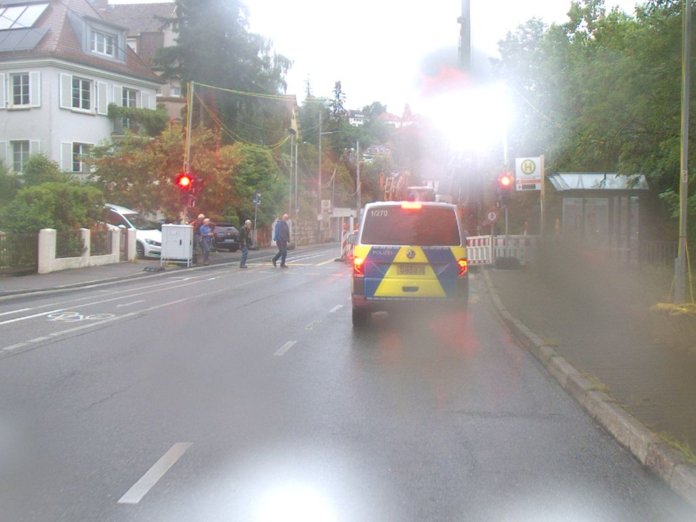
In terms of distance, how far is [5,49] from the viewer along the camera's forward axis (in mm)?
42036

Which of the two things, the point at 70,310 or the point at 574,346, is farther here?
the point at 70,310

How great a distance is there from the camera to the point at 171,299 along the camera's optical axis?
1726 cm

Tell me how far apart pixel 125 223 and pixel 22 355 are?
2480 cm

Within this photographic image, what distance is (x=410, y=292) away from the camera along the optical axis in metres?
13.5

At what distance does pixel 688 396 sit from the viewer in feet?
24.1

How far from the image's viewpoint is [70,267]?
26.0 meters

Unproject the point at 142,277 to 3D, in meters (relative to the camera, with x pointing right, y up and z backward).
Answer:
(-5.52, -0.42, -24.19)

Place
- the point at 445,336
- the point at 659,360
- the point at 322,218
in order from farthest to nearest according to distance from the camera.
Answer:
the point at 322,218 > the point at 445,336 > the point at 659,360

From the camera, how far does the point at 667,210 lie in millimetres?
28835

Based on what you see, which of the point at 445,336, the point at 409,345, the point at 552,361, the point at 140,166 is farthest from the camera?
the point at 140,166

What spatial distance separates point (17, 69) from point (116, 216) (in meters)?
16.5

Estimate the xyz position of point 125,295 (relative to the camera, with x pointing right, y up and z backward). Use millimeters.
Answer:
(-4410, -655, -17819)

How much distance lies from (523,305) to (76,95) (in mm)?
34939

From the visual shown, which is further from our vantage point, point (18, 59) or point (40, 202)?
point (18, 59)

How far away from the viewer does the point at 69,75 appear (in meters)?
42.2

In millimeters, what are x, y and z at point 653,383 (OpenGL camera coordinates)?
(2770, -1058, -8015)

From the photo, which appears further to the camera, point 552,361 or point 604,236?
point 604,236

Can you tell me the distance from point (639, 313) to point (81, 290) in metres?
12.3

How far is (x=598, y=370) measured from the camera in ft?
27.5

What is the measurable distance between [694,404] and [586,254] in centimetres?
1904

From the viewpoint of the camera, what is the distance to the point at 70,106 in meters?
42.5

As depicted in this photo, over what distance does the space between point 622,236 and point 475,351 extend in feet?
50.5
